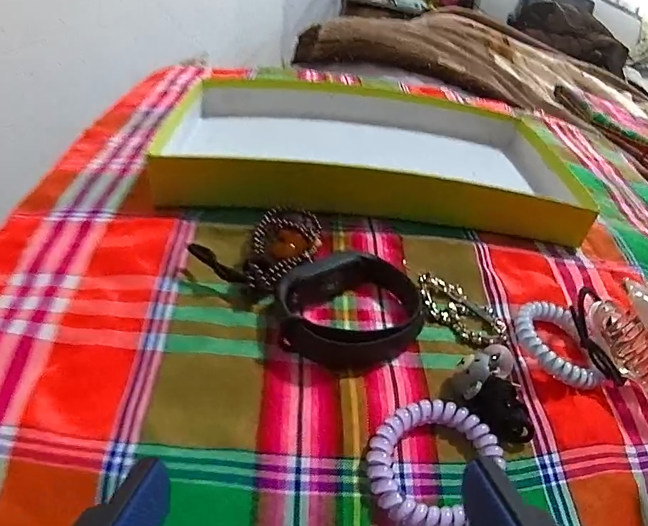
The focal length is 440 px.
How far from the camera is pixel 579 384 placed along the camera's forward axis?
0.558 ft

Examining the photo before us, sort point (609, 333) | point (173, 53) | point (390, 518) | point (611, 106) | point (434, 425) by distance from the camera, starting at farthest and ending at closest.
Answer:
point (173, 53), point (611, 106), point (609, 333), point (434, 425), point (390, 518)

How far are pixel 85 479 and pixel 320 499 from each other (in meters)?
0.081

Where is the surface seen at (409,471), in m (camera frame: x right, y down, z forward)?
(0.031, 0.073, 0.141)

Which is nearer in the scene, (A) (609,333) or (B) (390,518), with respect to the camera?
(B) (390,518)

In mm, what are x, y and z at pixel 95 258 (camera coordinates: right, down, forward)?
(-116, -6, 203)

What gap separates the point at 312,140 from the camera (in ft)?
1.060

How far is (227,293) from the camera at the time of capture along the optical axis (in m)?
0.196

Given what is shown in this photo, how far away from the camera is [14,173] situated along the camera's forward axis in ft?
2.460

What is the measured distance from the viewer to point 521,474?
14.2cm

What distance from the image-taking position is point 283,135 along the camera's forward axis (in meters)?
0.326

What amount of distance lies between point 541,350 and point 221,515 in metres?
0.148

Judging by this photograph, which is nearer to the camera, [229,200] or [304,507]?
[304,507]

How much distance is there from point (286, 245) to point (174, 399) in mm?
93

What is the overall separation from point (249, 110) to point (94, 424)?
284 millimetres

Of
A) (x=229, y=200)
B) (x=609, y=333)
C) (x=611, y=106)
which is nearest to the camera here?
(x=609, y=333)

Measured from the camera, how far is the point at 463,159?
13.21 inches

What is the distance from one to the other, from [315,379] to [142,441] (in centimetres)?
7.1

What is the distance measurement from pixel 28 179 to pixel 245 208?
82.7 cm

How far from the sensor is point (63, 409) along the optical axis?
5.46 inches

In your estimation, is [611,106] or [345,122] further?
[611,106]

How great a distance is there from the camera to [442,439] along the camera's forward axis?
15.2 cm

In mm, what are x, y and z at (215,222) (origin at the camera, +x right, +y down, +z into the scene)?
(-59, -23, 234)
